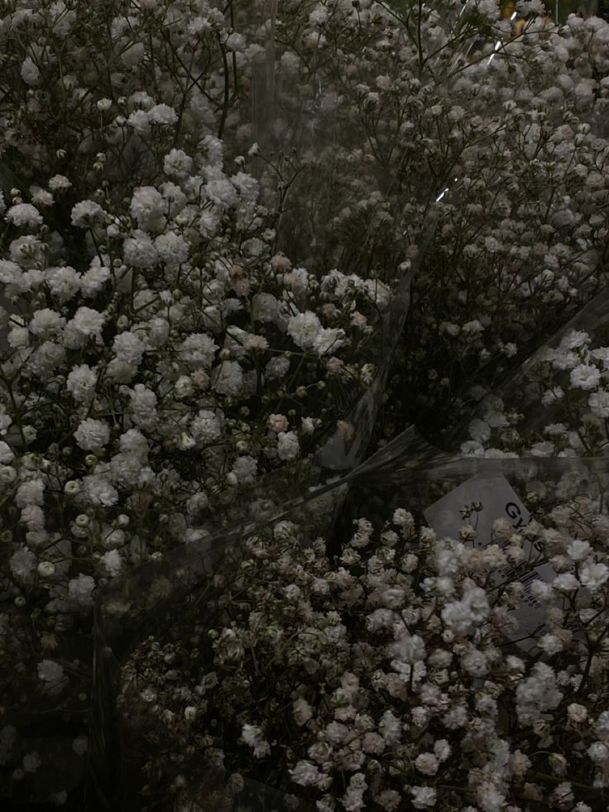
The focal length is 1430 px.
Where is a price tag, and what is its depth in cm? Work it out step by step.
Pixel: (483, 523)
Endpoints: (463, 483), (538, 651)
Size in pixels = √((538 - 463)² + (651 - 483)²) = 184 px
Physical size ≈ 8.0 cm
Distance from the camera = focal length · physical size / size in pixels = 1430 · 8.0 / 184 = 62.2 cm
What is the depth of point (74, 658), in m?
0.606
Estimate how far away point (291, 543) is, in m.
0.601
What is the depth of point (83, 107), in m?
0.710
